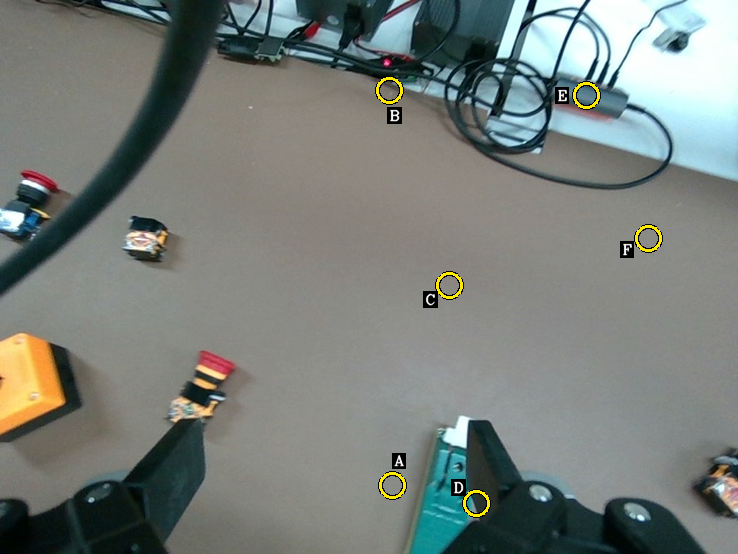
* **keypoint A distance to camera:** 43.3 cm
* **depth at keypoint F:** 53.4 cm
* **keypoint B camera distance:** 60.8 cm
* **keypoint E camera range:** 58.2 cm
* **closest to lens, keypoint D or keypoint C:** keypoint D
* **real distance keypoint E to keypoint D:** 59.9 cm
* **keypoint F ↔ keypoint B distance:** 38.1 cm
